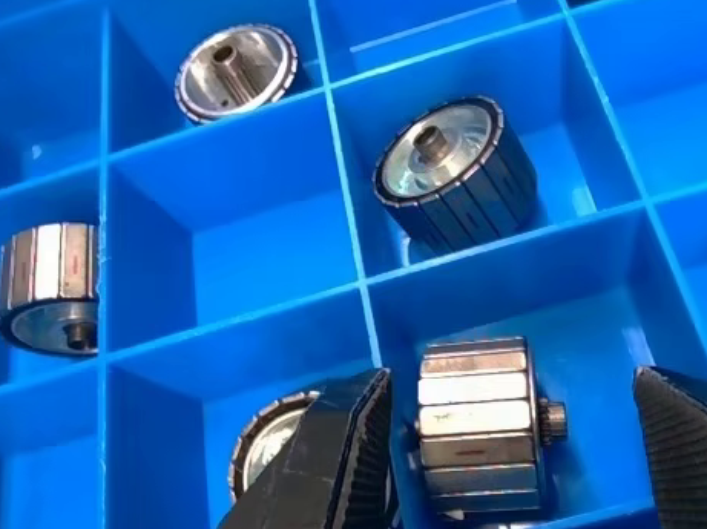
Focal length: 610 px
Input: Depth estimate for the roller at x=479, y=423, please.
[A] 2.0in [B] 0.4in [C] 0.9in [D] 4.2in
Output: [D]
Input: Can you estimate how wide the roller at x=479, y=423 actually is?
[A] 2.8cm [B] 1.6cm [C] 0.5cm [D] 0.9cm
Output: [A]
